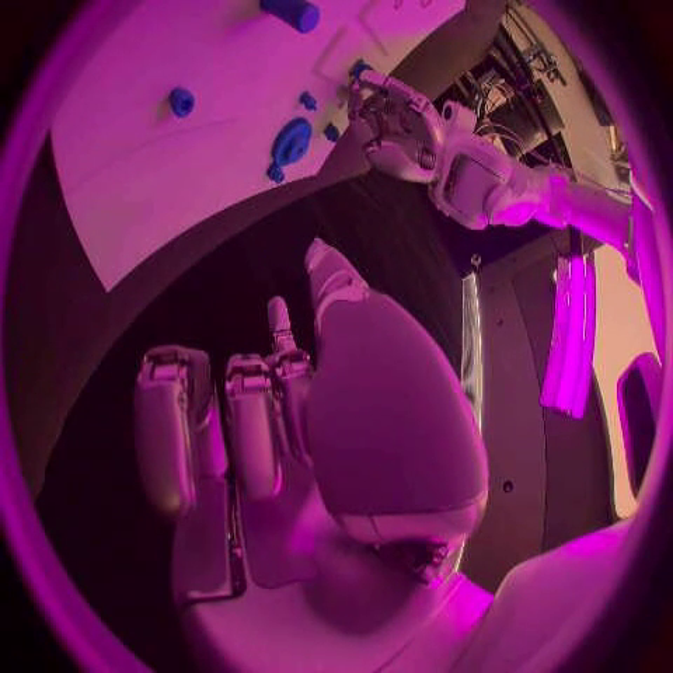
1. Under 5 in from the camera, pixel <321, 157>? Yes or no?
No
2. Depth check: which is nearer the camera, pixel <195, 163> or pixel <292, 145>?
Pixel <195, 163>
3. How far back from the lens is pixel <218, 205>? Measure in inches.
Roughly 7.6 in
4. how far away is pixel <281, 168> from the camera in this shot
Measure in inches.
Roughly 8.7 in
5. Camera distance of pixel <219, 164>? Measure in inches.
Roughly 5.7 in
